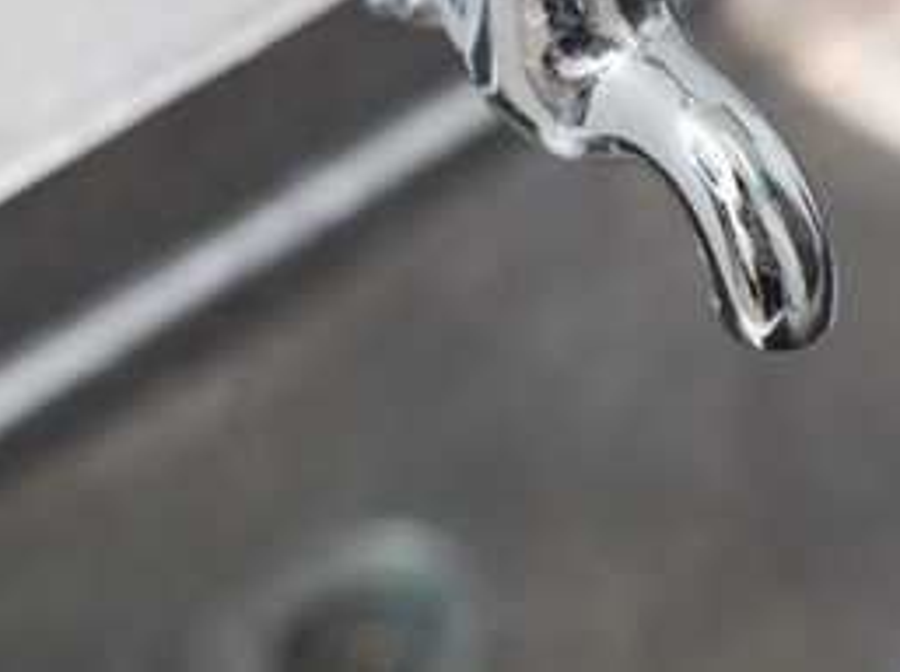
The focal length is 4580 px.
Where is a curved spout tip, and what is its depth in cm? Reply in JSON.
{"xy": [723, 187], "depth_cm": 66.9}
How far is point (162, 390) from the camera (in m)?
0.822
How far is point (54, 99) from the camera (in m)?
0.799
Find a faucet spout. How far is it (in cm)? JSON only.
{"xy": [656, 120], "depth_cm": 68.3}
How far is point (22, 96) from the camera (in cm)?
79.3
